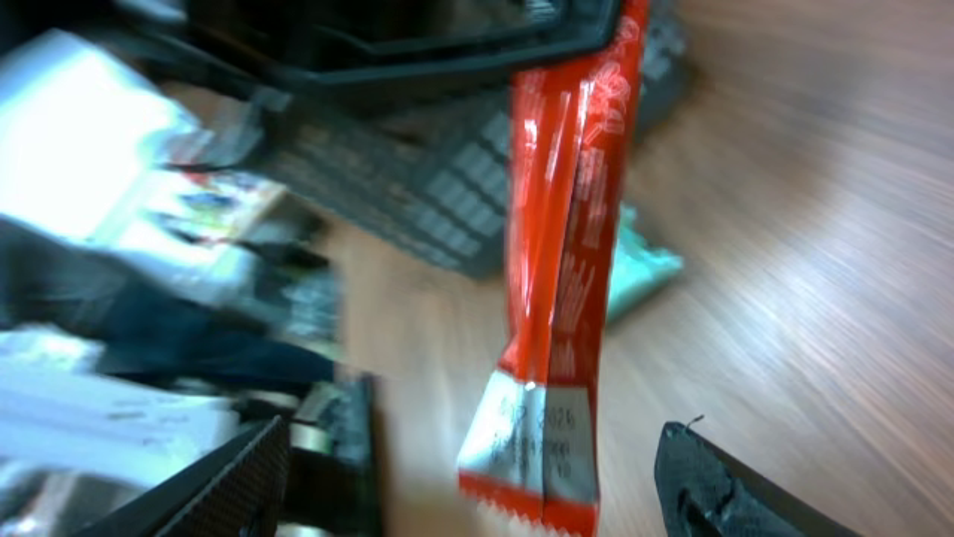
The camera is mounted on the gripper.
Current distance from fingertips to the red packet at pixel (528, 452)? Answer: 2.7 cm
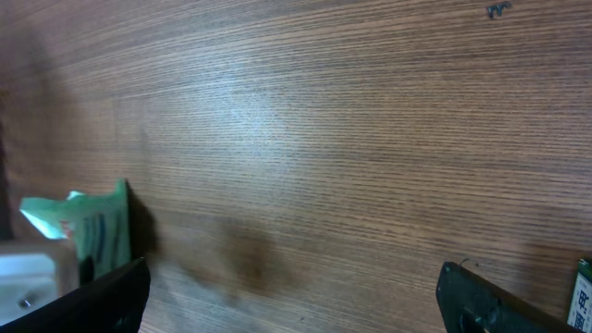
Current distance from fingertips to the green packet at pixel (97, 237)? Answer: 23.1 cm
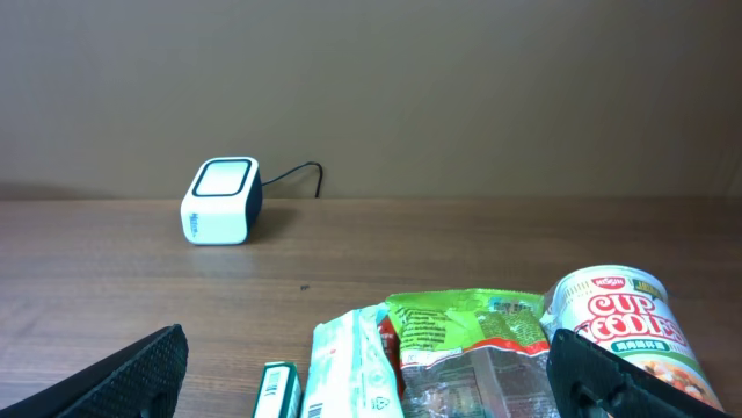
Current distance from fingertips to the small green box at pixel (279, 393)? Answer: 19.4 cm
